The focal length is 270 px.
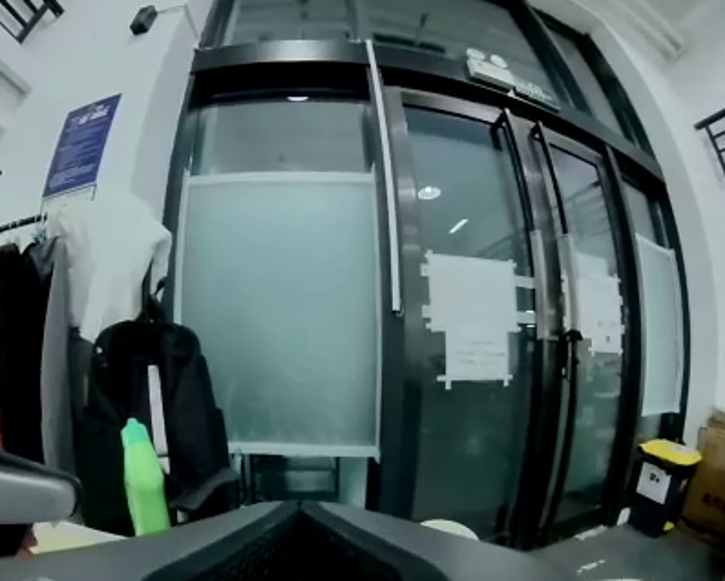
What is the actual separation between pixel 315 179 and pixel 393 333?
785 mm

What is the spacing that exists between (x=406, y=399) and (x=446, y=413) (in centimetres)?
21.6

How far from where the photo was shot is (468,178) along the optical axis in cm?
143.6

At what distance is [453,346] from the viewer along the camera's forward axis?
119.7cm

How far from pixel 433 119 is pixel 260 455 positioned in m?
1.907

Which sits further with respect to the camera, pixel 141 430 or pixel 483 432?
pixel 483 432

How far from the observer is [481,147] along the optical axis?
1515mm

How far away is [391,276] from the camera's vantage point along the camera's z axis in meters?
1.120

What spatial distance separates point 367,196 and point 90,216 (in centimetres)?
108.9

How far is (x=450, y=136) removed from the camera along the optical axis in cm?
147.9

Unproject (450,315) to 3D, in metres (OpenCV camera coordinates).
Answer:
(0.383, 0.098, 1.223)

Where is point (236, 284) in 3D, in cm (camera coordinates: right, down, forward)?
(-52.7, -4.4, 110.7)

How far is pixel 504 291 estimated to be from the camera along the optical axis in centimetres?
131.6

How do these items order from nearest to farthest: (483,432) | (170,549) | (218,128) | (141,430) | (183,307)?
(170,549)
(141,430)
(183,307)
(483,432)
(218,128)

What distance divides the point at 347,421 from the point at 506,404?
766 mm

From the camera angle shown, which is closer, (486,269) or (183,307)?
(183,307)

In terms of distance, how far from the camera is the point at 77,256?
20.48 inches

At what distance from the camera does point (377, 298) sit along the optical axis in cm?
120.9

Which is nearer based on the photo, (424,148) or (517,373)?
(517,373)

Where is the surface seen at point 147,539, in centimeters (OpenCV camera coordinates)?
(-5.6, 6.5, 3.9)

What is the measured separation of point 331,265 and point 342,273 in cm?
5.6

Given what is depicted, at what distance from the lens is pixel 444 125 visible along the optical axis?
1.491 metres

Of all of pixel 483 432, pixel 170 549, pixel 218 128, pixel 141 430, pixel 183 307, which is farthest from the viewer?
pixel 218 128
